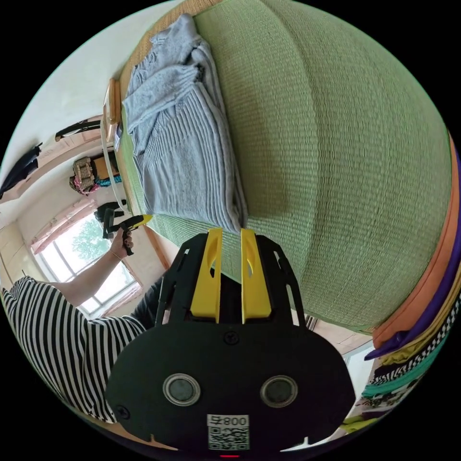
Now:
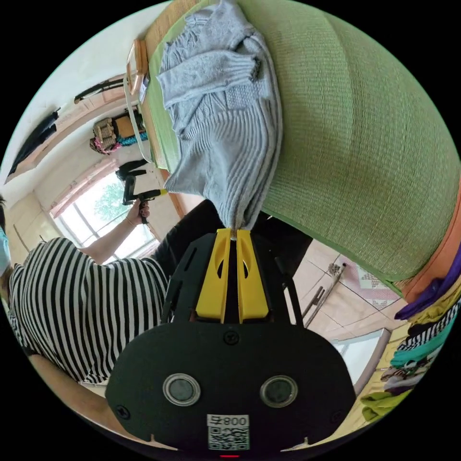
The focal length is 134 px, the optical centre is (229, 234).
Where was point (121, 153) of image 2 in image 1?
[99, 194]
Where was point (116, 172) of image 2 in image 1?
[95, 213]
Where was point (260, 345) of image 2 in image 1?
on the gripper
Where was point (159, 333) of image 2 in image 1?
on the gripper
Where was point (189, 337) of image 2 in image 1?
on the gripper
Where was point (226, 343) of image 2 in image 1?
on the gripper
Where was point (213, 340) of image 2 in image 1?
on the gripper
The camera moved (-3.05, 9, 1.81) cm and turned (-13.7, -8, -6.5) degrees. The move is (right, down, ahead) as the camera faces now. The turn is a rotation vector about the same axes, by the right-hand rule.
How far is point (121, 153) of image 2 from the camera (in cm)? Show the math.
In image 1: (99, 194)
Lens distortion: too large to triangulate
Depth ≈ 184.0 cm
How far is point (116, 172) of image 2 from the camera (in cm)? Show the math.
In image 1: (95, 213)
Lens distortion: too large to triangulate
Depth ≈ 195.0 cm
